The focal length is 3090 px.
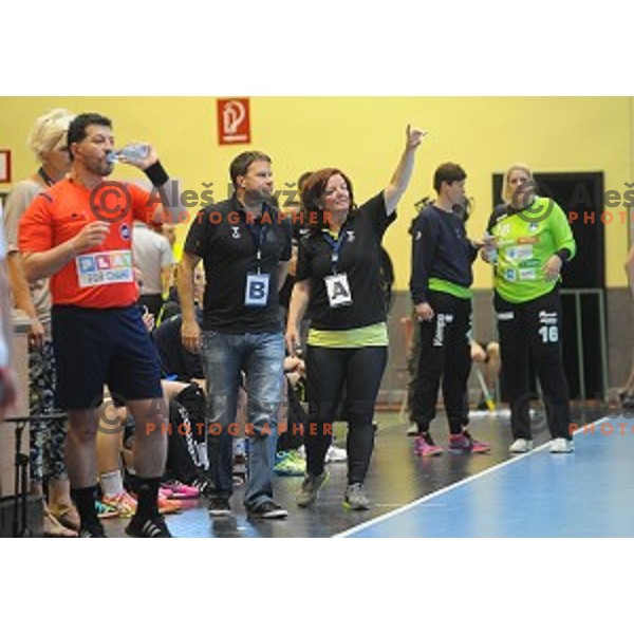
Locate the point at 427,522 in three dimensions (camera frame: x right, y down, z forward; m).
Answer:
(0.48, 0.89, 13.37)

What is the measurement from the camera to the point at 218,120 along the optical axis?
92.3ft

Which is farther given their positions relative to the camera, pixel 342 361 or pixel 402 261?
pixel 402 261

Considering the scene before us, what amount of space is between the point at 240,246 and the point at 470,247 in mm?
6354

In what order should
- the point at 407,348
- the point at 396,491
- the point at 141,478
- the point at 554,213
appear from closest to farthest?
the point at 141,478
the point at 396,491
the point at 554,213
the point at 407,348

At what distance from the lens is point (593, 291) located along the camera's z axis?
27.9 metres

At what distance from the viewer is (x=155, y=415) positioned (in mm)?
12140

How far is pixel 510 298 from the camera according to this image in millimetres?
19108

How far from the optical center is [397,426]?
23.8 meters

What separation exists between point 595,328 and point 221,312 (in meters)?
14.6

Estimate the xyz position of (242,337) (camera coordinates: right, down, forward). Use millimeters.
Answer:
(-329, 91, 13638)

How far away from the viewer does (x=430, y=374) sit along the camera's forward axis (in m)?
19.7

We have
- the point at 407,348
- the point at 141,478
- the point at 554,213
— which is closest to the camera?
the point at 141,478

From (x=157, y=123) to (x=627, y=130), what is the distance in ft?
14.1

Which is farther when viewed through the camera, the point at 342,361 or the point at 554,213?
the point at 554,213

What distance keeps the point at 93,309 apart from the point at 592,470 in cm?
583

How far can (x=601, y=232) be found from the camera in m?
27.8

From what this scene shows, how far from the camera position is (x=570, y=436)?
1921 centimetres

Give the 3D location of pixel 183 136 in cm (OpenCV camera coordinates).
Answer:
(-123, -165, 2837)

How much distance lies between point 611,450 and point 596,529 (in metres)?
6.61

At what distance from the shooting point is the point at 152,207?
40.3 ft

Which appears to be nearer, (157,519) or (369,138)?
(157,519)

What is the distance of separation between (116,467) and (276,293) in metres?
1.06
